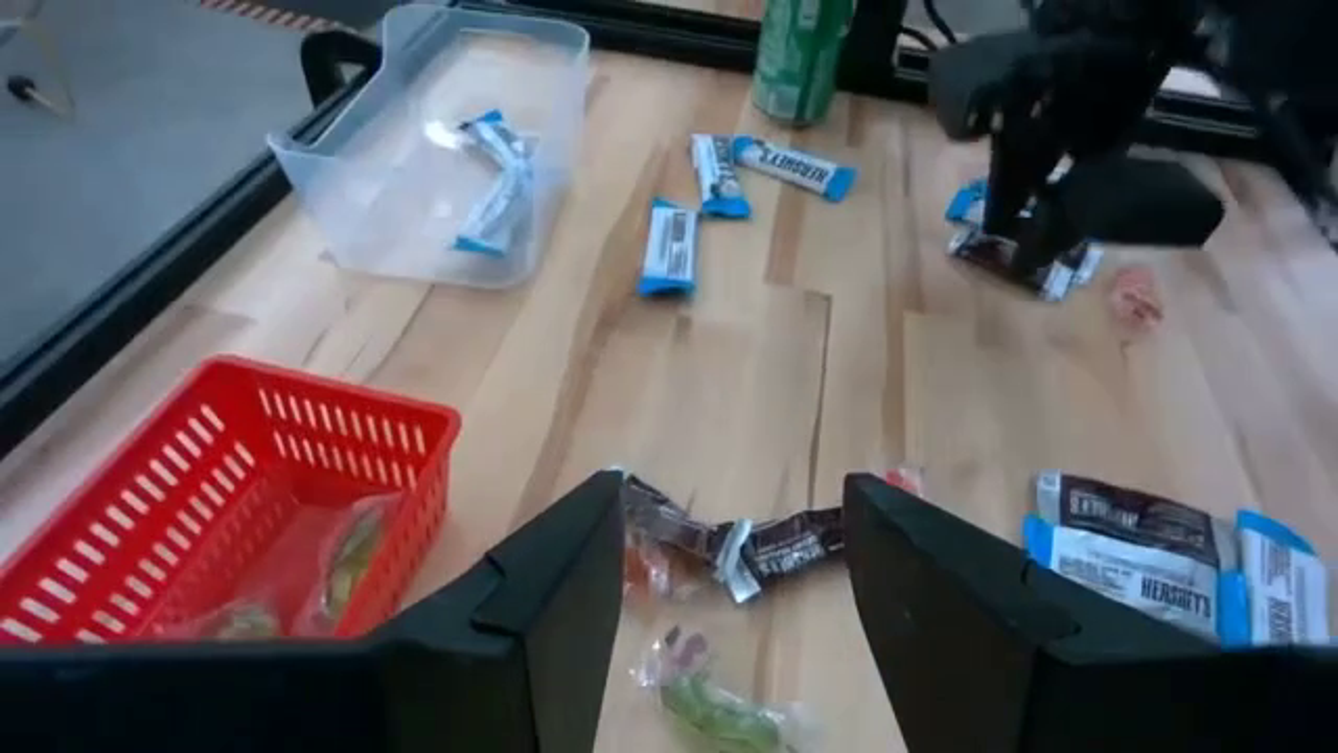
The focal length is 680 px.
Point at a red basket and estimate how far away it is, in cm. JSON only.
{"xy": [272, 440], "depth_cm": 29.5}
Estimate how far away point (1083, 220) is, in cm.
31.5
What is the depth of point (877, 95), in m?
0.591
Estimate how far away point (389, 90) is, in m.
0.488
